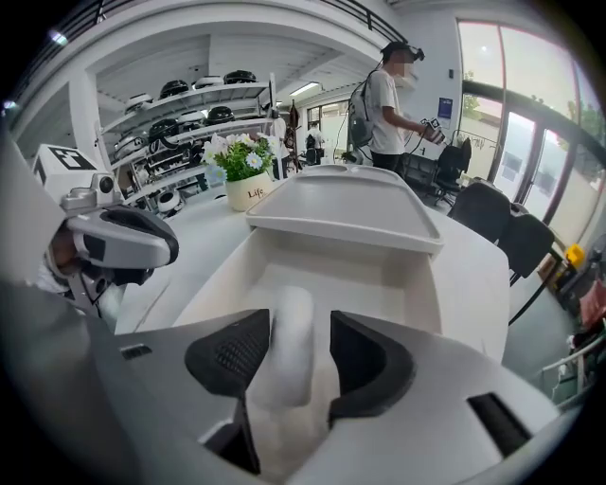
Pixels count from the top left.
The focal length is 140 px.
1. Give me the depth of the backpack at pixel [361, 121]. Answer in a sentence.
By my estimate, the backpack at pixel [361, 121] is 80.5 cm from the camera.
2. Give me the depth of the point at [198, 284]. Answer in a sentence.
By my estimate, the point at [198, 284] is 17.2 cm from the camera.
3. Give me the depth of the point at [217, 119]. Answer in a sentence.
By my estimate, the point at [217, 119] is 112.3 cm from the camera.
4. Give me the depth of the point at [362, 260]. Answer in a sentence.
By my estimate, the point at [362, 260] is 15.8 cm from the camera.
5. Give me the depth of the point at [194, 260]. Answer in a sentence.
By my estimate, the point at [194, 260] is 21.1 cm from the camera.
